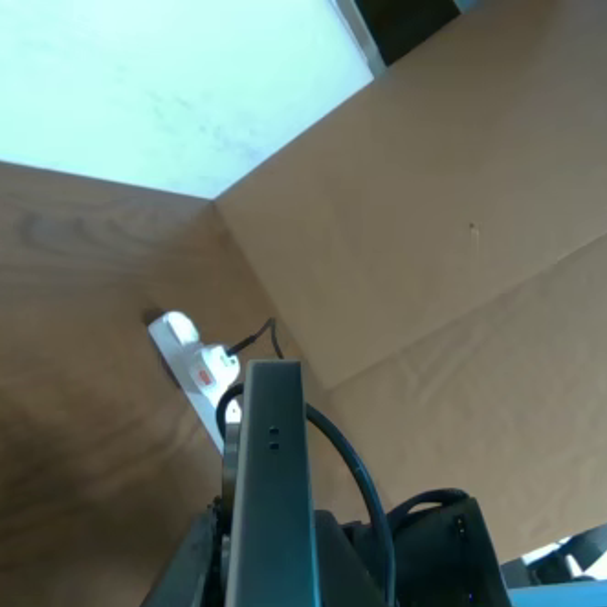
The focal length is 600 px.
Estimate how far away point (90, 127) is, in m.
0.66
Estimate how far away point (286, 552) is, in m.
0.07
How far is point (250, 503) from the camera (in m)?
0.08
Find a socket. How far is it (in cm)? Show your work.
Position in the image: (184, 345)
Edges: (182, 388), (237, 355)
Size in pixels = √((237 − 182)² + (388 − 355)²) = 64 px
True size ≈ 7.3 cm
Depth = focal length × true size / size in pixels = 600 × 7.3 / 64 = 68.4 cm
